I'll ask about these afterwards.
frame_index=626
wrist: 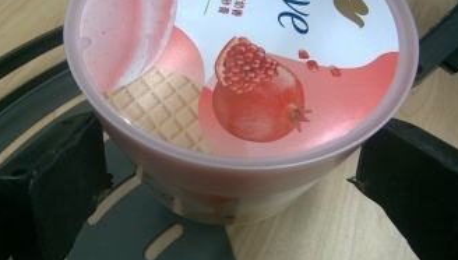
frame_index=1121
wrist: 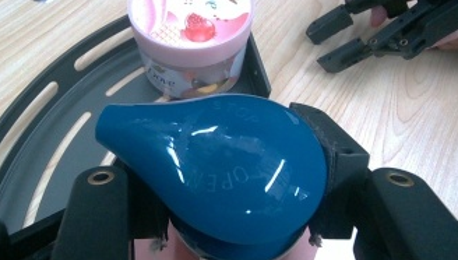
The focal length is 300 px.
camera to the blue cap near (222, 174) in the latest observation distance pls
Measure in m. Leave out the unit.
0.068
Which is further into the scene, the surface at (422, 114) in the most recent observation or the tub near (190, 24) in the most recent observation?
surface at (422, 114) in the most recent observation
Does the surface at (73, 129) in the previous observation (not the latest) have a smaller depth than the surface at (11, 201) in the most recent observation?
yes
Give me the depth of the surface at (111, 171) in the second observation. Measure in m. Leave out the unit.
0.075
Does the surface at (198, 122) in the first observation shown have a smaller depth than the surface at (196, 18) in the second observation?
yes
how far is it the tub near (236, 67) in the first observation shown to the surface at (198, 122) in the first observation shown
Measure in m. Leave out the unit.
0.016
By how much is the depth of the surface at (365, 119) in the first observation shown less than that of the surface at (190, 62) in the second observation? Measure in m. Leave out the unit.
0.148
